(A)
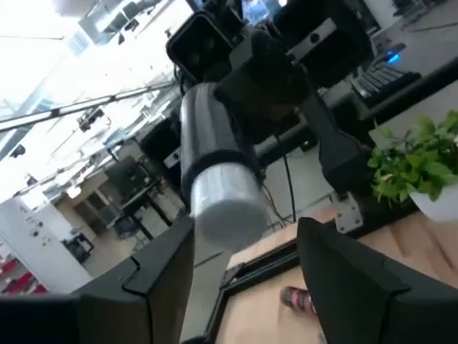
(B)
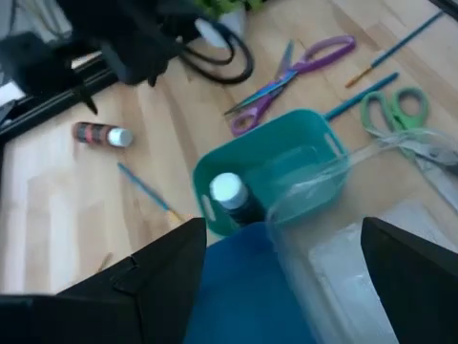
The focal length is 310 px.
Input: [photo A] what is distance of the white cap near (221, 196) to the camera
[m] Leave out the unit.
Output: 0.10
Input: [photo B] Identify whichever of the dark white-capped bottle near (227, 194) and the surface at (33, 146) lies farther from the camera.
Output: surface at (33, 146)
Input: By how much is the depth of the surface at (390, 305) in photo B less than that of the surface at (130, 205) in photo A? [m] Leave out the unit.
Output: 4.40
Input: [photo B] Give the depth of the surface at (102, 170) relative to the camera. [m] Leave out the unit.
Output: 0.48
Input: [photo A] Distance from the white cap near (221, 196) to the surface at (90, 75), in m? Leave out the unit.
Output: 4.70
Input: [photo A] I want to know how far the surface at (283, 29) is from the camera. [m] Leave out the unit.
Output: 0.22
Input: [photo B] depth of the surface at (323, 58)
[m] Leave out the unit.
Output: 0.42
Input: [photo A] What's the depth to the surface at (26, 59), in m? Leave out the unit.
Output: 3.53
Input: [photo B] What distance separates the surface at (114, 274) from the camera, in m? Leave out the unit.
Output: 0.07
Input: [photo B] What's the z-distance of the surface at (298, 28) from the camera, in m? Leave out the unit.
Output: 0.48
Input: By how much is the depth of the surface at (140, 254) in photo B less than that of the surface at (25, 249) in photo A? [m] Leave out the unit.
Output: 4.39
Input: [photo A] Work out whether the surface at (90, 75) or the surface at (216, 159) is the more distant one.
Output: surface at (90, 75)
